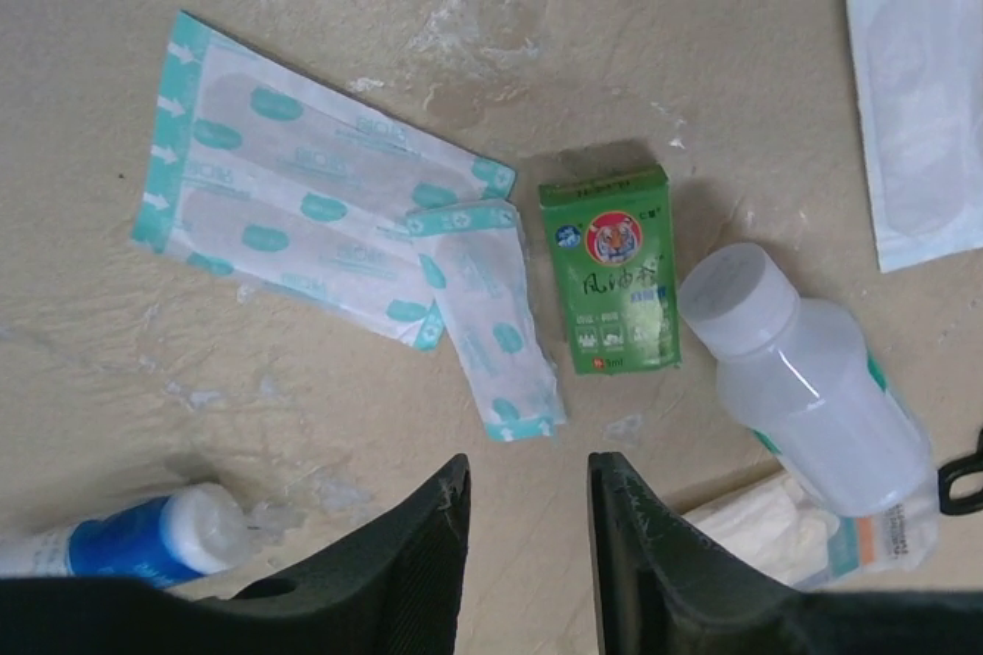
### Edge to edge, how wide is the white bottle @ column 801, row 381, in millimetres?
42 millimetres

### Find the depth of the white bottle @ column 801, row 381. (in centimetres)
17.5 centimetres

